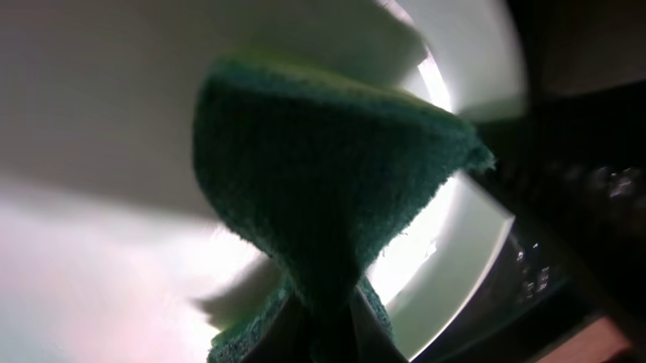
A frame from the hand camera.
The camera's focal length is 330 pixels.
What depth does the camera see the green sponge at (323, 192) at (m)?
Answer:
0.08 meters
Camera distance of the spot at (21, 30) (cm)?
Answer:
7 centimeters
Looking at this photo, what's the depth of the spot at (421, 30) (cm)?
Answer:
9 centimeters
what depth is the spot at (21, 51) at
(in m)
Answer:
0.07 meters
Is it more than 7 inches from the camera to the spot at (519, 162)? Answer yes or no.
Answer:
no
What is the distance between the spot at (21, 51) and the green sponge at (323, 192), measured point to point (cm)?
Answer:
7 centimeters
